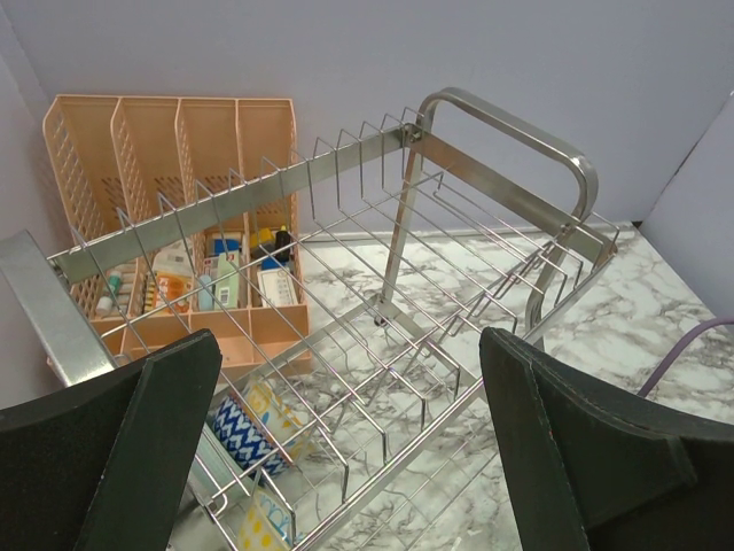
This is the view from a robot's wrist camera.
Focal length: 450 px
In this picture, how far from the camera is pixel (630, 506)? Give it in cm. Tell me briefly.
From where the picture was taken, pixel (630, 506) is about 6.5 centimeters away.
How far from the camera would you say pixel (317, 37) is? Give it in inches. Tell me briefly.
The distance between the lens and pixel (317, 37) is 25.4 inches.
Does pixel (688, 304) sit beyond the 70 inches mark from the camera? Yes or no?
no
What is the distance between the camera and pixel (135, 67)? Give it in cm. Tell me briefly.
From the viewpoint of this photo, pixel (135, 67) is 62.7 centimeters away.
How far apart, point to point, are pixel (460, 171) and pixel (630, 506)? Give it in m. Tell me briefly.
Taking depth into account, pixel (460, 171) and pixel (630, 506) are 0.431 meters apart.
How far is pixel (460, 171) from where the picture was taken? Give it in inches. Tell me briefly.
The estimated depth of pixel (460, 171) from the camera is 18.4 inches.
